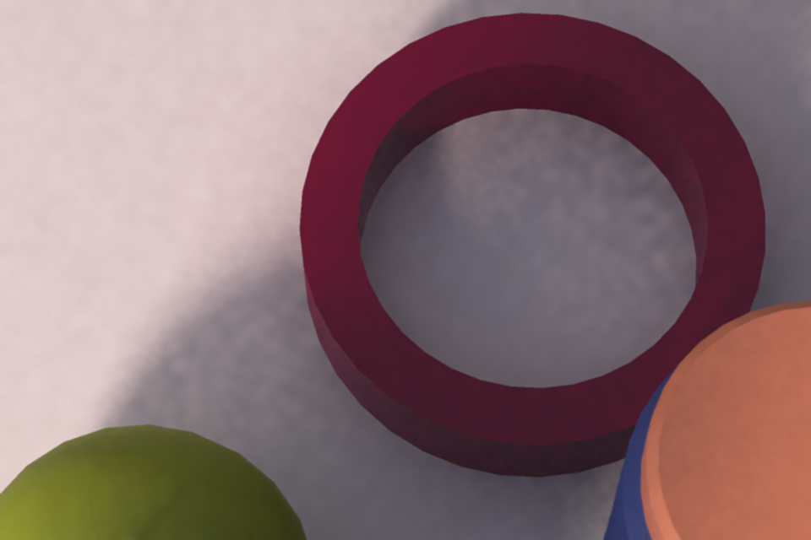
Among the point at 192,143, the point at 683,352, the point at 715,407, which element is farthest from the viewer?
the point at 192,143

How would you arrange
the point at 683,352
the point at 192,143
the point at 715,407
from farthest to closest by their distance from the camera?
the point at 192,143 → the point at 683,352 → the point at 715,407

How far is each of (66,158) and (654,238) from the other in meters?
0.136

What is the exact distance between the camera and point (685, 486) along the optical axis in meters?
0.439

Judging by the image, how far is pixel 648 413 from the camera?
0.463 metres

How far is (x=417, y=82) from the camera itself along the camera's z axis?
56.7 centimetres

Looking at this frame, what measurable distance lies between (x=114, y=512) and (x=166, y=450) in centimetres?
1.9

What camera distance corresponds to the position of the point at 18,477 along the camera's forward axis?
510mm

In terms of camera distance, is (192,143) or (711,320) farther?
(192,143)

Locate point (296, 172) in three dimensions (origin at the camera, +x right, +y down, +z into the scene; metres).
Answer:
(-0.025, -0.022, 0.585)

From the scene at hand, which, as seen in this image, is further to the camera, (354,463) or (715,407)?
(354,463)

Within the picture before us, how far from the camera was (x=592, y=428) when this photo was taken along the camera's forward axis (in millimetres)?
538

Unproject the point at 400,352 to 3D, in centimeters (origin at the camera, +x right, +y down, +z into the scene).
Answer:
(-0.1, 1.8, 54.4)

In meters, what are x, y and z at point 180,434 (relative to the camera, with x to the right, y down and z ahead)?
(-0.045, 0.033, 0.511)

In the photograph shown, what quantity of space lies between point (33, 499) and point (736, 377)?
0.464 feet

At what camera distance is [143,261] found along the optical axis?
57.8 centimetres

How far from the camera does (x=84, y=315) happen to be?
57.3 cm

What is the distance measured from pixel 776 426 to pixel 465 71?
153 millimetres

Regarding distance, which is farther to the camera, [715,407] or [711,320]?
[711,320]

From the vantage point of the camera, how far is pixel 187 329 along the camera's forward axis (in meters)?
0.572

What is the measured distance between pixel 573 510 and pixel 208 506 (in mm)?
98

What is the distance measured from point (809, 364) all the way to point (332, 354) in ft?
0.465

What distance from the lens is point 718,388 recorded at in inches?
17.53
